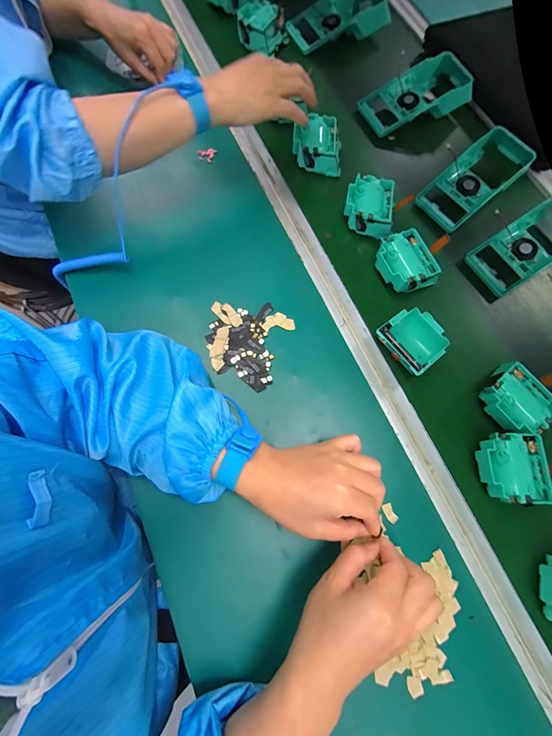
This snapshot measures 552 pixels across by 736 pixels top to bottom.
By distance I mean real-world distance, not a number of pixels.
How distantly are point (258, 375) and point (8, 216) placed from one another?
0.47 metres

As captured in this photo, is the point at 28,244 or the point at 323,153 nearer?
the point at 323,153

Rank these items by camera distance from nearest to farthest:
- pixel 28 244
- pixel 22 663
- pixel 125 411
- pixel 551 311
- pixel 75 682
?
pixel 22 663 → pixel 75 682 → pixel 125 411 → pixel 551 311 → pixel 28 244

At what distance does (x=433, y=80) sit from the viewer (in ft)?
1.92

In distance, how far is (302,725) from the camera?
0.781ft

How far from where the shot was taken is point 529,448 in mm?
363

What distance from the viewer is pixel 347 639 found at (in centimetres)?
24.3

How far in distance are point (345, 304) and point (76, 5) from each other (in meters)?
0.58

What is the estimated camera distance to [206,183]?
0.49m

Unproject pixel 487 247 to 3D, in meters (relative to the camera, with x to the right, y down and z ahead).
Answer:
(0.315, -0.179, 0.474)

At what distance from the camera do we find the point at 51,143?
0.30m

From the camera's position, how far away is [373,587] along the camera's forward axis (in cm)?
25.8

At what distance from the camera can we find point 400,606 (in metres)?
0.26

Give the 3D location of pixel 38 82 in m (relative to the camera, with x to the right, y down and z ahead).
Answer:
(-0.217, -0.261, 0.292)

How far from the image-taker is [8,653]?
16.8cm

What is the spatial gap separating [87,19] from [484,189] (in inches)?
25.56

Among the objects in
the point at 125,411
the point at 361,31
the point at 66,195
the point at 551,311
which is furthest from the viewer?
the point at 361,31

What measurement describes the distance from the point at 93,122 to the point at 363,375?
40.2 centimetres

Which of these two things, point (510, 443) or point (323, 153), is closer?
point (510, 443)

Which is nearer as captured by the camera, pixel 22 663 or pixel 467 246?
pixel 22 663

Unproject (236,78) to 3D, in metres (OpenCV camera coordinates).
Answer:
(-0.047, -0.338, 0.372)

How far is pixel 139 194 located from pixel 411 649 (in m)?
0.64

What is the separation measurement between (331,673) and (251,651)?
109mm
